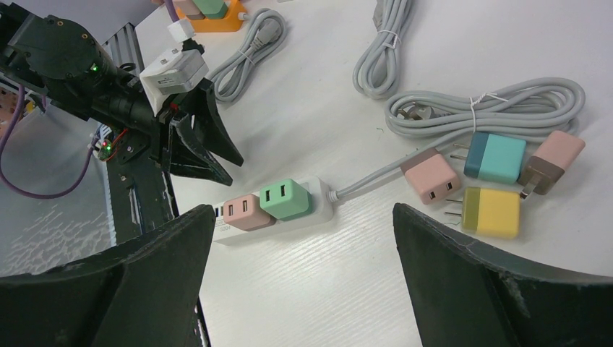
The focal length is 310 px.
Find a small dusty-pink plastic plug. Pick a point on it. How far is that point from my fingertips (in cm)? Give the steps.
Where the fingertips would meet: pixel (301, 209), depth ≈ 15.0 cm
Small dusty-pink plastic plug: pixel (433, 178), depth ≈ 30.6 cm
Ahead = object depth - fingertip depth = 30.6 - 15.0 = 15.6 cm
Right of the fingertips ≈ 12.7 cm
Down from the fingertips ≈ -1.2 cm
Total distance = √(ahead² + right² + down²) = √(15.6² + 12.7² + (-1.2)²) = 20.2 cm
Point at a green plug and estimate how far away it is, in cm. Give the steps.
Pixel: (286, 202)
Edges: (261, 208), (309, 193)
Size in the image = √((309 - 261)² + (208 - 193)²) = 50 px
Actual size ≈ 5.3 cm
Distance from the camera = focal length · actual size / size in the image = 310 · 5.3 / 50 = 32.9 cm
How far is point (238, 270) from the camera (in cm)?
39.1
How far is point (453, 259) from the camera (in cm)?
8.8
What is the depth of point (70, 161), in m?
0.636
